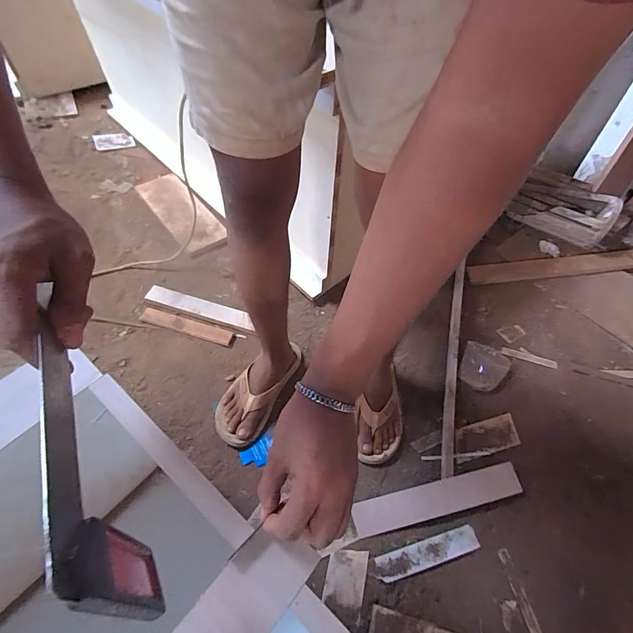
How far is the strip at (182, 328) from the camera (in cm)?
94.8
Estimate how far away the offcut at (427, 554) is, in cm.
68.5
